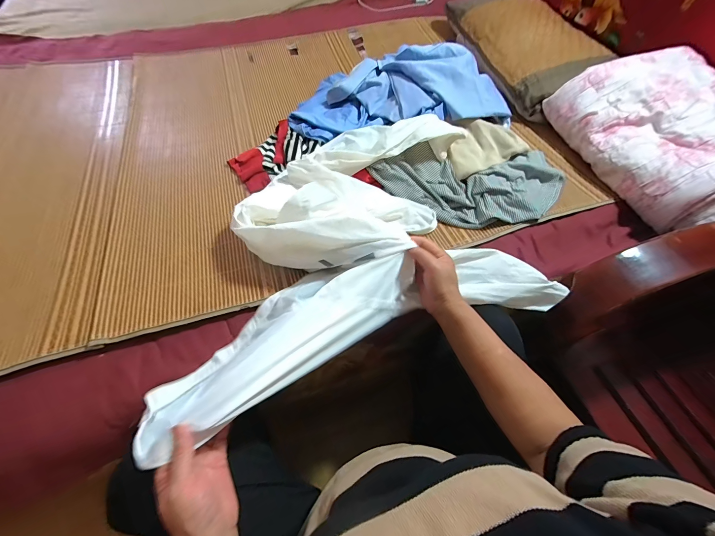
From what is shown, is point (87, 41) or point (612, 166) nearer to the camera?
point (612, 166)

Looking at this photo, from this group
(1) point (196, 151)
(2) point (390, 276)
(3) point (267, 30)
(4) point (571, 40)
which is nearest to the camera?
(2) point (390, 276)

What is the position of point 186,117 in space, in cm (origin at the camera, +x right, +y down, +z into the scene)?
(-44.6, -39.1, 79.3)

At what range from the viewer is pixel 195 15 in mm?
1275

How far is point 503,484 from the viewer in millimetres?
254

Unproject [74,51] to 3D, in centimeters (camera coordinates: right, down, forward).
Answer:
(-85.1, -65.1, 91.6)

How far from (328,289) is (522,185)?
47.7 cm

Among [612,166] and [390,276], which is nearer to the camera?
[390,276]

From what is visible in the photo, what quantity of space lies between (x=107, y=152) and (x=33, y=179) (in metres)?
0.14

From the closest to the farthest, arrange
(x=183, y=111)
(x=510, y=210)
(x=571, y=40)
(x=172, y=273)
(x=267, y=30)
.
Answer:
(x=172, y=273) < (x=510, y=210) < (x=183, y=111) < (x=571, y=40) < (x=267, y=30)

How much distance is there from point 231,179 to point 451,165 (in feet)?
1.57

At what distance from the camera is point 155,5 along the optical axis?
119.2 centimetres

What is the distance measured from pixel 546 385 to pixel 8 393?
71.7 centimetres

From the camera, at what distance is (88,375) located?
0.43 meters

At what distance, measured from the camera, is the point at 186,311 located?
1.615 feet

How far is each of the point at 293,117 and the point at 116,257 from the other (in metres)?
0.47

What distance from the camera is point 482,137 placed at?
683 millimetres

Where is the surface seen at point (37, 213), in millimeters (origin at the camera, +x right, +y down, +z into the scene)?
(-603, -104, 574)

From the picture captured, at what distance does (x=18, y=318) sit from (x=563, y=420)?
777mm

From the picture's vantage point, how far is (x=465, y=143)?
66.7 cm

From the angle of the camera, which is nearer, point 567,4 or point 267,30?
point 567,4

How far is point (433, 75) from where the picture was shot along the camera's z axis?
2.293 ft

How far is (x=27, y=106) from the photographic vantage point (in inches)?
29.49
